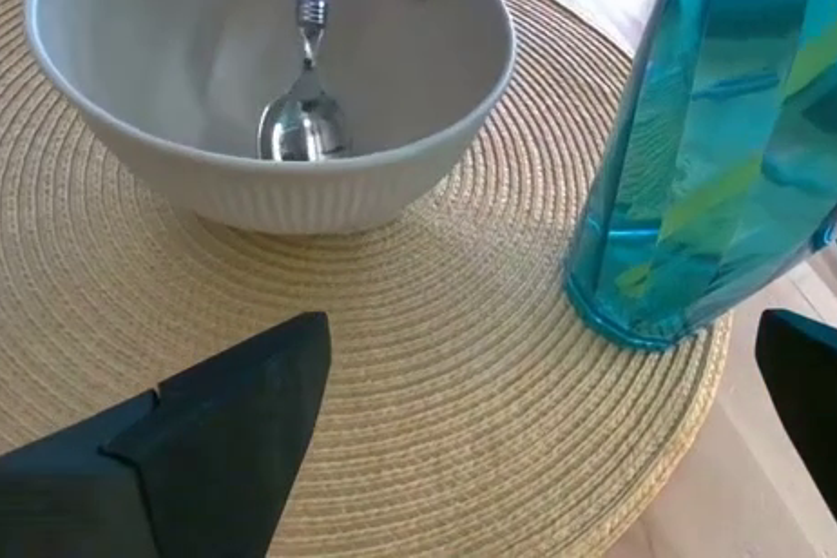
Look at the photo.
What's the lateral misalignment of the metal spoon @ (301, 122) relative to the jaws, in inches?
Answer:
Left by 3.7 inches
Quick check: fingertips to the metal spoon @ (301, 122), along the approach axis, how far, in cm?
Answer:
15.4 centimetres
